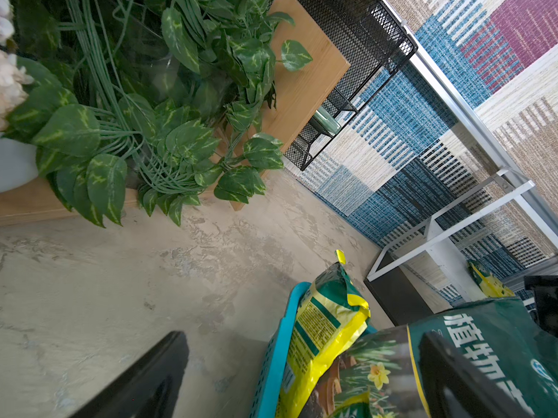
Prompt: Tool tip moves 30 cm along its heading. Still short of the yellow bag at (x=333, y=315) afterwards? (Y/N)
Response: N

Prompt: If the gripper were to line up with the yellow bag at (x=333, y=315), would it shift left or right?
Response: right

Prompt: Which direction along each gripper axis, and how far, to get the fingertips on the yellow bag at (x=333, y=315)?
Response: right by 2.8 cm, then down by 12.1 cm, then forward by 11.6 cm

